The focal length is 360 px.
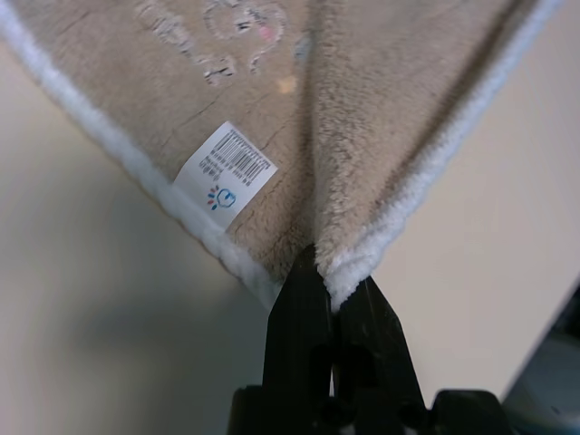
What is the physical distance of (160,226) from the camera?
0.394 feet

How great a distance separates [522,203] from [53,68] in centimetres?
18.8

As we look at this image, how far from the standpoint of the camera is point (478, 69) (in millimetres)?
134

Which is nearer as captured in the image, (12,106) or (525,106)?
(12,106)

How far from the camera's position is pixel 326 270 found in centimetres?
9.3

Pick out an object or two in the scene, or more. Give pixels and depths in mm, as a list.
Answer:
- tag [223,173]: 114 mm

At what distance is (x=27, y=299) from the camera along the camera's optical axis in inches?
4.30

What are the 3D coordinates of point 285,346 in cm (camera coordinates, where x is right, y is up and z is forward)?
(-0.1, -2.6, 7.3)

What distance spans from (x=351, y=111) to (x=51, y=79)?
9.7 cm

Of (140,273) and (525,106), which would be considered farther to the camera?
(525,106)

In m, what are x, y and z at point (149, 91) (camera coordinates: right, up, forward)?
(-0.046, 0.042, 0.114)

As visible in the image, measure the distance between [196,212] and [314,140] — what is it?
0.045 metres

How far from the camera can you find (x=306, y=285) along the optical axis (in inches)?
3.56

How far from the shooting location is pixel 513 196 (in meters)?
0.155

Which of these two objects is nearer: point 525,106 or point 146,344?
point 146,344

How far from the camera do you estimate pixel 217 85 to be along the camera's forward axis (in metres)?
0.119

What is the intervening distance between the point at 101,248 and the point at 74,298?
17 mm

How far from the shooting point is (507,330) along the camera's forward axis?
14.5 cm
